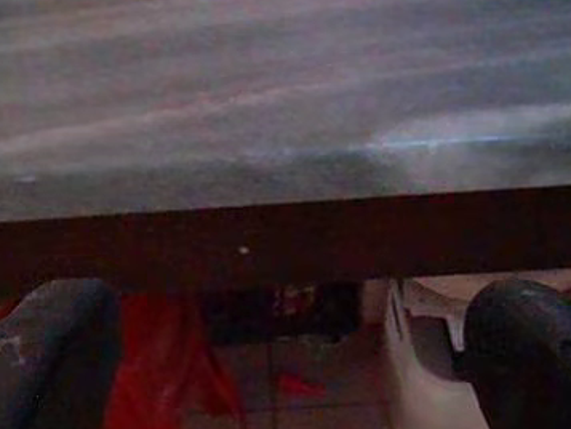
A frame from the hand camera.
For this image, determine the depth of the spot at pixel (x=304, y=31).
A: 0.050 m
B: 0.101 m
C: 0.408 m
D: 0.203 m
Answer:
D
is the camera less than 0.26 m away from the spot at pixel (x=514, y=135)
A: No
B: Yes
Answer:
B
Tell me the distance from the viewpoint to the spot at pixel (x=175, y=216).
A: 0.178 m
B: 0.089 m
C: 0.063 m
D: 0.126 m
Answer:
A
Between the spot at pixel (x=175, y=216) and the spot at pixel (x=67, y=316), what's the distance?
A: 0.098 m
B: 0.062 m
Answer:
A
